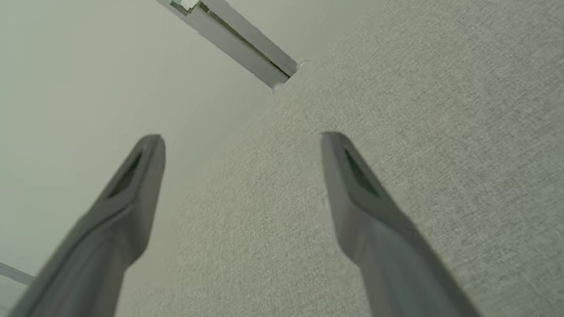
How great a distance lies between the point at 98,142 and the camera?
85.9 cm

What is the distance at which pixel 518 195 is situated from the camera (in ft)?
0.68

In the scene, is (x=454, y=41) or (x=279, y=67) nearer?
(x=454, y=41)

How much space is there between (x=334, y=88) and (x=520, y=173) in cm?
18.8

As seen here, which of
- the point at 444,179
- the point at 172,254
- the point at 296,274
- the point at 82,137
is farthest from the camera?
the point at 82,137

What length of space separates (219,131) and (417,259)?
0.81 m

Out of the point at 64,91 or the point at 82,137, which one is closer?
the point at 64,91

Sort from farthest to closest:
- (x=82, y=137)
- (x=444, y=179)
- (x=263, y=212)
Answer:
(x=82, y=137)
(x=263, y=212)
(x=444, y=179)

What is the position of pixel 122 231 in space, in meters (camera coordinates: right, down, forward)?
(-0.033, 0.015, 0.079)

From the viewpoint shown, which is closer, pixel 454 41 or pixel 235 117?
pixel 454 41

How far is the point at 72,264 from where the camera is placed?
0.221ft

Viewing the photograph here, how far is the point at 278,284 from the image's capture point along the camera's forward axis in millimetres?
290

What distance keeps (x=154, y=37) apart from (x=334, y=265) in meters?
0.61

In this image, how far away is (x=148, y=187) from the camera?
0.09m

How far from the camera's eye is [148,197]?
91 mm

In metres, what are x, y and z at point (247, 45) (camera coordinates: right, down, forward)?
(-0.069, -0.223, 0.758)

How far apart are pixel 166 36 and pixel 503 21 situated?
1.951 feet

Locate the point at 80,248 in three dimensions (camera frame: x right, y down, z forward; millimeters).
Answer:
(-38, 17, 71)

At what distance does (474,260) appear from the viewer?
207 mm

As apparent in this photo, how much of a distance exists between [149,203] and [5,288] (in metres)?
1.37

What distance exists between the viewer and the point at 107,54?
72.3cm

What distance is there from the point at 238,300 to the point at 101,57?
609 mm

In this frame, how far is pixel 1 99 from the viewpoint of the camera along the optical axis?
75.8cm
